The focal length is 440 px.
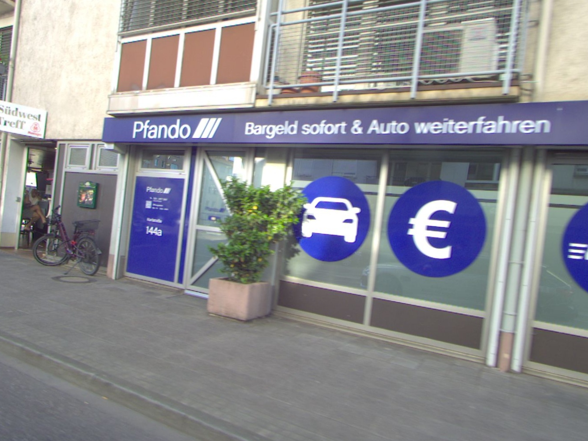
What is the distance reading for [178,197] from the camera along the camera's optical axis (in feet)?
24.9

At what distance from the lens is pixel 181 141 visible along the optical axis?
694 cm

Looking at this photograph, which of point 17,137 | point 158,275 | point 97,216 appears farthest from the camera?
point 17,137

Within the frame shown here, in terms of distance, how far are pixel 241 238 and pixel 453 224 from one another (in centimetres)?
273

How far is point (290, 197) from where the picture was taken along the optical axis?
614 centimetres

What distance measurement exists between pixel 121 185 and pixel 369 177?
16.4 ft

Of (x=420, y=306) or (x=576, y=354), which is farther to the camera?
(x=420, y=306)

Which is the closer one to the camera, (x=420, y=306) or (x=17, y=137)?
(x=420, y=306)

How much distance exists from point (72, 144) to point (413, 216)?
7.13 meters

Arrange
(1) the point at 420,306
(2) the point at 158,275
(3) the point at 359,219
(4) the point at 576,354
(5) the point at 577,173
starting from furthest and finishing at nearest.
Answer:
(2) the point at 158,275, (5) the point at 577,173, (3) the point at 359,219, (1) the point at 420,306, (4) the point at 576,354

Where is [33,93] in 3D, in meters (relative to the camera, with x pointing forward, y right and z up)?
(9.56, -5.98, 2.80)

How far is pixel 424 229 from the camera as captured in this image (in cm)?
585

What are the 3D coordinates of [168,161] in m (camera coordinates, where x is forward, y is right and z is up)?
(9.00, -2.66, 1.19)

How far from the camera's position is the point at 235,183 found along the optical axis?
6409 millimetres

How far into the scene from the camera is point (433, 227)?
5.79 meters

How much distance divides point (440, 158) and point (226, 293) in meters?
3.58

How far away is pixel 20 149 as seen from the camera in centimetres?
1007

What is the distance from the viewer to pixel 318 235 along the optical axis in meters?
6.42

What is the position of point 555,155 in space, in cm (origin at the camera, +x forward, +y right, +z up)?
(525, 292, 69)

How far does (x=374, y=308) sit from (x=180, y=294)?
10.7 ft

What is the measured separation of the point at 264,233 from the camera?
6.47 m

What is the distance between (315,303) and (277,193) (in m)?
1.63

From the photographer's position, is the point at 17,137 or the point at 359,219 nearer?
the point at 359,219
